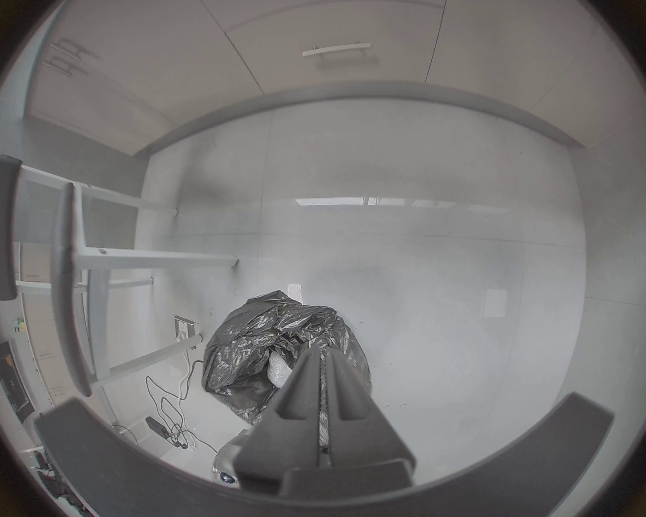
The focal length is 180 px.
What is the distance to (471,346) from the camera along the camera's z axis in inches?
15.61

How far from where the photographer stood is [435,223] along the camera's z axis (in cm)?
42.4

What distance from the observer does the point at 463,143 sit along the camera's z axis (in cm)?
40.2

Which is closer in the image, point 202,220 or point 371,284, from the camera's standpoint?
point 371,284

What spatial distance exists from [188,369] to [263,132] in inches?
38.22

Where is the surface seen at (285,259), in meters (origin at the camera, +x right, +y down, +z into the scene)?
(-0.104, 0.003, 0.499)

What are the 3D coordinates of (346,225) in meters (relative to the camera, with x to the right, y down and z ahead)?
(0.063, -0.086, 0.468)

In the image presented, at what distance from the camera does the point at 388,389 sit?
43.7 cm

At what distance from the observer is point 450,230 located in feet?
1.363

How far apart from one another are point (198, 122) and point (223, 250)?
0.565m

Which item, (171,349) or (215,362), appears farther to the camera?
(171,349)

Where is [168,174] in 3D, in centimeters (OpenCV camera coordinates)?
(-70.2, -38.0, 61.4)

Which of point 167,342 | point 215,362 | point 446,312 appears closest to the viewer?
point 215,362

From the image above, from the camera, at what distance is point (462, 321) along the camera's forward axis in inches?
15.94

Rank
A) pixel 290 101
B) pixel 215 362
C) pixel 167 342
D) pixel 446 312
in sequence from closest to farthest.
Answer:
1. pixel 215 362
2. pixel 446 312
3. pixel 290 101
4. pixel 167 342

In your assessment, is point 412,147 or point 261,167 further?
point 261,167

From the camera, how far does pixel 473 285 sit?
0.401 metres

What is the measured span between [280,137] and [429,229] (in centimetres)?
52.7

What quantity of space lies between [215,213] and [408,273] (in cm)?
62.4

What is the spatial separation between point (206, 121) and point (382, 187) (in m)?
0.745

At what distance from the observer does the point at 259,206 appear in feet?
1.699

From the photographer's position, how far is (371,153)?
45.7cm

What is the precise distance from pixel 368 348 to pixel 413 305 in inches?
6.45
